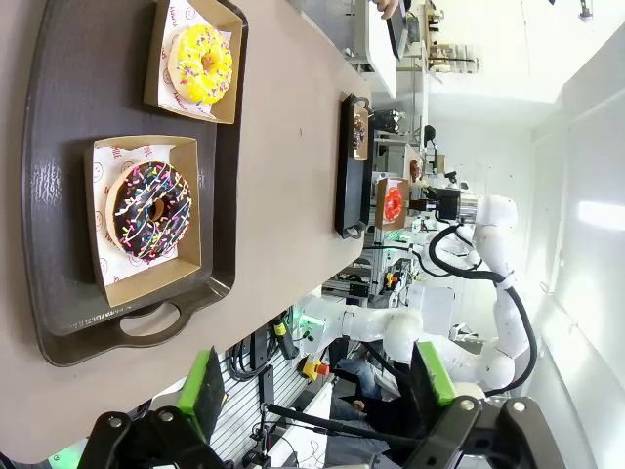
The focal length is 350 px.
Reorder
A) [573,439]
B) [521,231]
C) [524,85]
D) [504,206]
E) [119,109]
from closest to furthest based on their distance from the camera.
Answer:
[119,109], [504,206], [573,439], [524,85], [521,231]

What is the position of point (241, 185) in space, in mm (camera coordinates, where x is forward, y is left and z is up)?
(509, 103, 80)

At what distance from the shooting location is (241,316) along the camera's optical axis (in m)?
0.55

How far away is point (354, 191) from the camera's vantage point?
103.1cm

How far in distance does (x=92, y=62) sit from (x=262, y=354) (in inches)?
32.00

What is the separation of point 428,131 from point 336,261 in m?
3.13

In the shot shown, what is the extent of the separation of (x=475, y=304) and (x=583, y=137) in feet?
8.02

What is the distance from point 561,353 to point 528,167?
2391 mm

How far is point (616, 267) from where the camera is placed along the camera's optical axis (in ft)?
7.05

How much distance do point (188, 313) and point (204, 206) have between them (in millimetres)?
134

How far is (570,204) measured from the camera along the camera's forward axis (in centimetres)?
314.4

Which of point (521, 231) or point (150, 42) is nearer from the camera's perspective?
point (150, 42)

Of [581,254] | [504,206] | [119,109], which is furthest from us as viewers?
[581,254]

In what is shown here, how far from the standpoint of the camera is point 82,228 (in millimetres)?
271

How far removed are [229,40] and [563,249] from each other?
4.07 metres

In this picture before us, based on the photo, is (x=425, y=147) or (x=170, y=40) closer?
(x=170, y=40)

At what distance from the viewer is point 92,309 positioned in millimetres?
288

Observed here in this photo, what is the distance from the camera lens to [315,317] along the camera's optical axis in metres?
1.13

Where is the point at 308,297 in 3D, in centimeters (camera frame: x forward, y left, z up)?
(118.4, 1.2, -19.7)

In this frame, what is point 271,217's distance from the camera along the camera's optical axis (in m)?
0.60

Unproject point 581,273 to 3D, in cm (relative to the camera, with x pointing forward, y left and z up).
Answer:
(276.6, -266.8, -33.4)

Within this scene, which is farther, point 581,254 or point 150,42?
point 581,254

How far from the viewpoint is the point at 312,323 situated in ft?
3.68
